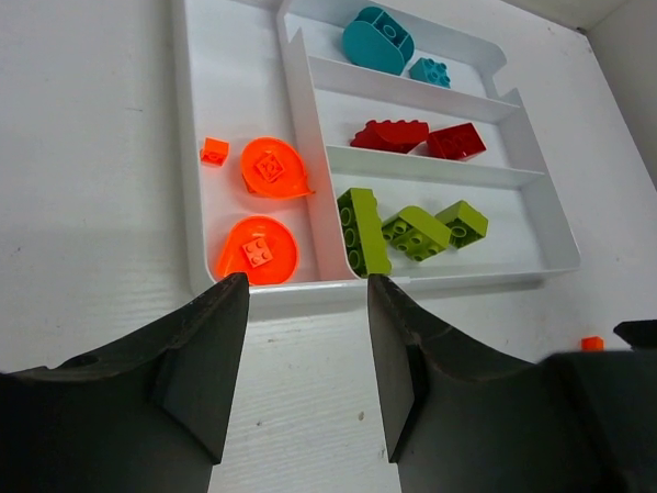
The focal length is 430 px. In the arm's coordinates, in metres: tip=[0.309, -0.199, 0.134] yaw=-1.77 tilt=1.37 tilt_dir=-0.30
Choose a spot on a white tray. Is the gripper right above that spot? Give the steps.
White tray: pixel (229, 76)
Spot straight below the gripper: (223, 349)
Offset right in the image ≈ -0.018 m
Offset up in the image ≈ 0.202 m
Image right, in the arm's axes = (cos(yaw), sin(yaw)) = (cos(-1.77), sin(-1.77)) = (-0.198, -0.980)
Image up, in the arm's axes = (-sin(yaw), cos(yaw)) = (0.980, -0.198)
Move = offset right × image right + offset up × image up = -0.018 × (-0.198, -0.980) + 0.202 × (0.980, -0.198) = (0.202, -0.022) m
Target = tip + move = (0.309, -0.199) + (0.202, -0.022) = (0.511, -0.221) m
Length of the move = √(0.202² + (-0.022)²) = 0.203 m
Lined up (within 0.02 m)? 0.203 ≥ 0.02, so no
